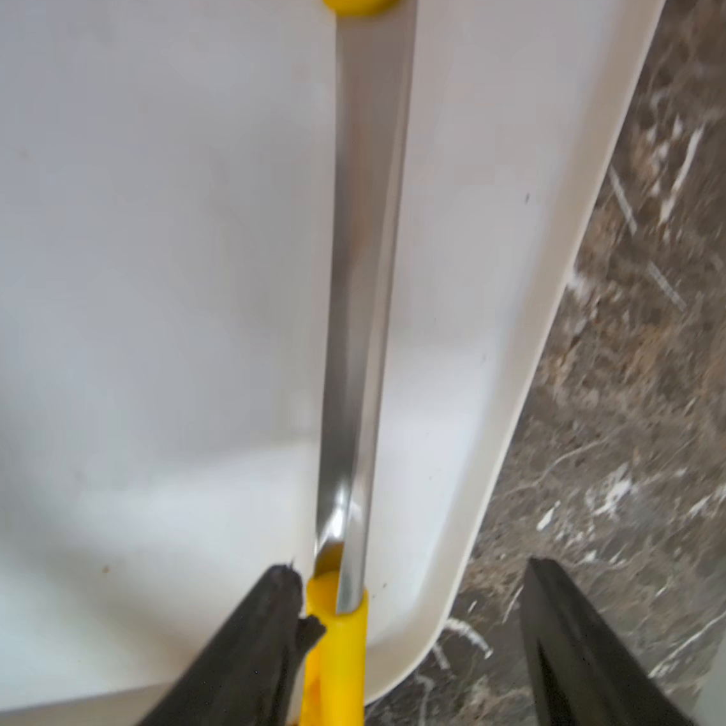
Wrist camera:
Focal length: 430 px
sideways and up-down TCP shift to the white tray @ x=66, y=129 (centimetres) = 7 to the left and 8 up
